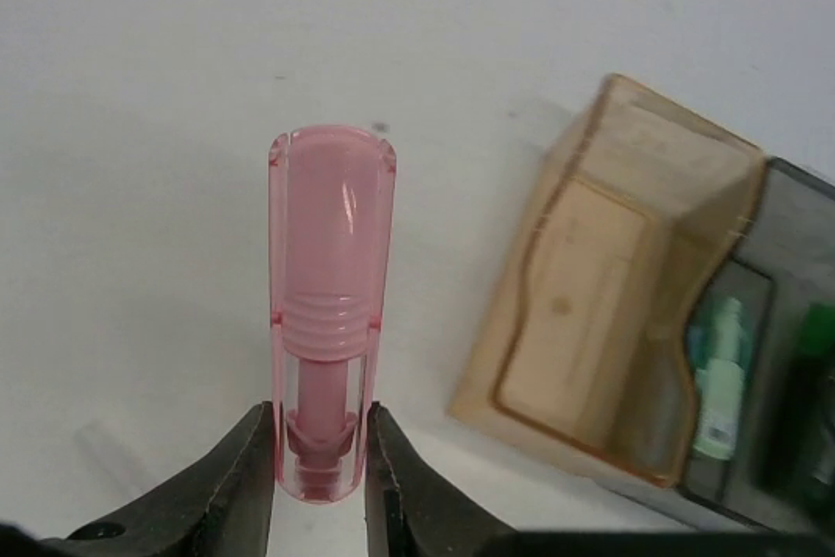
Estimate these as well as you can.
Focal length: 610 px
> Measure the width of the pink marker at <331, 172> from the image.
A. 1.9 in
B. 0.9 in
B.
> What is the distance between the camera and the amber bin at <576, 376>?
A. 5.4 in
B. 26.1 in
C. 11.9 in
C.
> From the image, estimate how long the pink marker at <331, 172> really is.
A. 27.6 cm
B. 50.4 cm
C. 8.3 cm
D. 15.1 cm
C.
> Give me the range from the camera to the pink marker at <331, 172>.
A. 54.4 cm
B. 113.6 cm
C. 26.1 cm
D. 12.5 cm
D.
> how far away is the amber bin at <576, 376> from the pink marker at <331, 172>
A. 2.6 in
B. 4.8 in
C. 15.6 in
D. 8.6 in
D.
